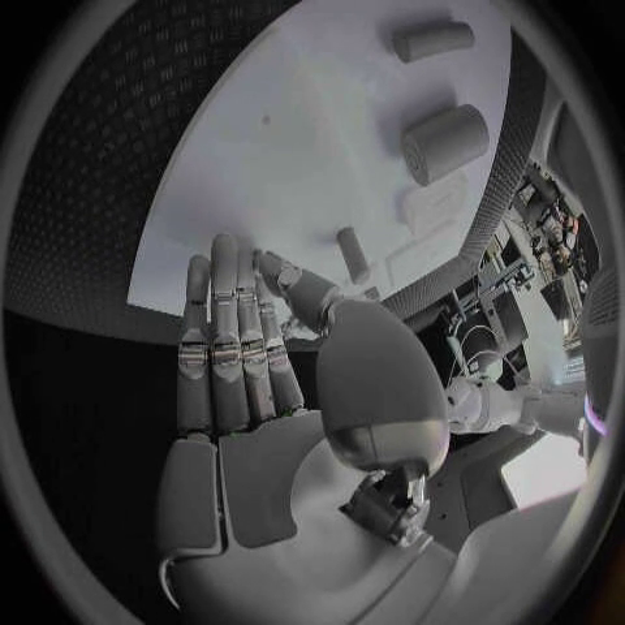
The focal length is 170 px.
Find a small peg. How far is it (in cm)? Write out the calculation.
Position in the image: (353, 251)
Opposite edges: (343, 228), (363, 281)
Apparent size = sqrt((363 - 343)^2 + (281 - 228)^2) = 57 px
Physical size: about 4.0 cm
Depth = focal length * physical size / apparent size = 170 * 4.0 / 57 = 11.9 cm
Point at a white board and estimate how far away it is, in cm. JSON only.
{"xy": [292, 150], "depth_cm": 7.8}
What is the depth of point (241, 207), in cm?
9.7
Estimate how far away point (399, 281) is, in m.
0.298
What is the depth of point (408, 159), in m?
0.091
